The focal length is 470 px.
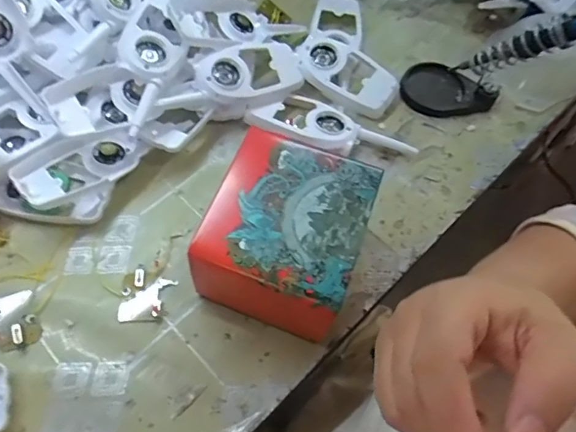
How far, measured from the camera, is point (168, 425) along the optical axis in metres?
0.34

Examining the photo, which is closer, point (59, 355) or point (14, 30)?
point (59, 355)

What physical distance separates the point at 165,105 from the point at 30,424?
0.28 metres

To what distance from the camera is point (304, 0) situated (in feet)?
1.98

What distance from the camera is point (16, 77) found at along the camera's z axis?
401 mm

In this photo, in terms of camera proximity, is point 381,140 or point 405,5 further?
point 405,5

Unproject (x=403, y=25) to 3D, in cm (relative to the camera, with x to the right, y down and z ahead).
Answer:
(13.3, -22.0, 56.2)

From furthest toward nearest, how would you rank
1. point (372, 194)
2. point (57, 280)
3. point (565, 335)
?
point (57, 280), point (372, 194), point (565, 335)

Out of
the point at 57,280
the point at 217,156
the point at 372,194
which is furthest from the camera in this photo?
the point at 217,156

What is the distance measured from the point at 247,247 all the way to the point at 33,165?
0.733 ft

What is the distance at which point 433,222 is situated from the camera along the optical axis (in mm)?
444

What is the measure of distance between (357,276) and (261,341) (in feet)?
0.33

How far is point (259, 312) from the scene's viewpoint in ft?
1.25

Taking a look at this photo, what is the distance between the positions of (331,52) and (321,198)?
0.23 m

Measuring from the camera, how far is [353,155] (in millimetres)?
476

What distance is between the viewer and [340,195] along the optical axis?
34.2cm

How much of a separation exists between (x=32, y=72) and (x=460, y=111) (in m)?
0.42

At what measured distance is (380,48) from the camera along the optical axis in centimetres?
53.6

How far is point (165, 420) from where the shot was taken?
1.133 ft

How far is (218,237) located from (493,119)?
1.123ft

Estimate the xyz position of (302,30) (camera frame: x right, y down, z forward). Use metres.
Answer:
(0.016, -0.205, 0.528)

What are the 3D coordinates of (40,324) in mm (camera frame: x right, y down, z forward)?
(-200, 88, 368)
